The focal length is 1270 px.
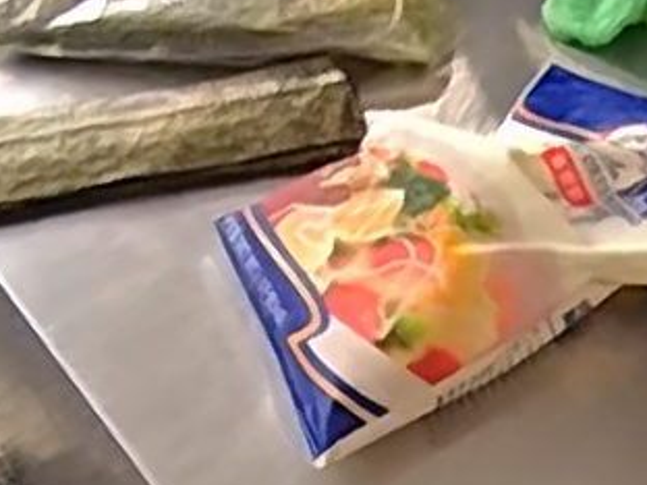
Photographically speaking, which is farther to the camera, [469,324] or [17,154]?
[17,154]

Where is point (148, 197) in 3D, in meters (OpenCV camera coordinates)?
(-0.079, -0.020, 0.571)

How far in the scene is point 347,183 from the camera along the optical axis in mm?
505

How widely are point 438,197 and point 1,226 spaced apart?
0.674ft

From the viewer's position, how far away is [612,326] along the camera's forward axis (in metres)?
0.529

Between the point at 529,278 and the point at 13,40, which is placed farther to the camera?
the point at 13,40

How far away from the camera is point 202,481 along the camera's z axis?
19.03 inches

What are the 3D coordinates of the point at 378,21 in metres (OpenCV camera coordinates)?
(0.026, -0.104, 0.603)

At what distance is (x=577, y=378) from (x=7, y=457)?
3.456 feet

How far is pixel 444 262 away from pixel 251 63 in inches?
6.85

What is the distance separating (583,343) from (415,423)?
79 millimetres

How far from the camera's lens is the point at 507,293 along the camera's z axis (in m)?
0.481

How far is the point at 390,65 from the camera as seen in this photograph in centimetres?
61.5

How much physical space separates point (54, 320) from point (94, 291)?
2.1 cm

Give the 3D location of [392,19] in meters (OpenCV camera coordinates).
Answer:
(0.032, -0.105, 0.602)

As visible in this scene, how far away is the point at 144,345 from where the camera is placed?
1.732ft

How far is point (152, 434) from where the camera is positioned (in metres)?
0.497

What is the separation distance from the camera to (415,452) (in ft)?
1.637

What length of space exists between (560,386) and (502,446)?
37mm

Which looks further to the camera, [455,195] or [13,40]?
[13,40]

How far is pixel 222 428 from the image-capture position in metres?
0.497
